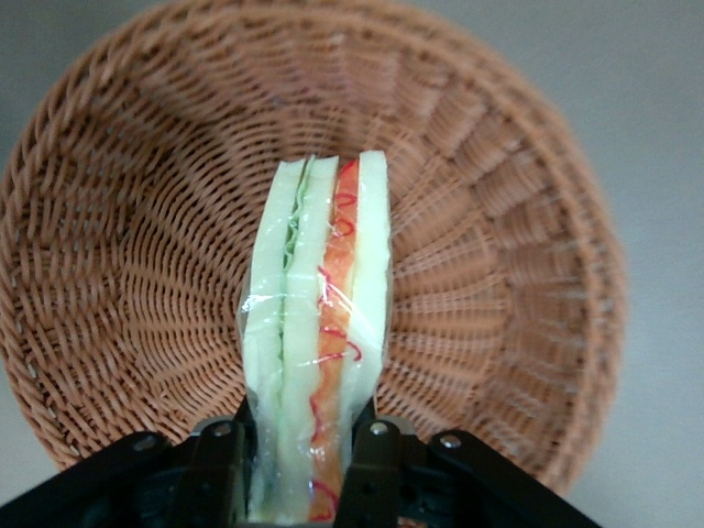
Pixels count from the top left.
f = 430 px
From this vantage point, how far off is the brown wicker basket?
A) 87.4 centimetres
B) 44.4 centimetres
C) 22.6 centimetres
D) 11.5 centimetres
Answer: C
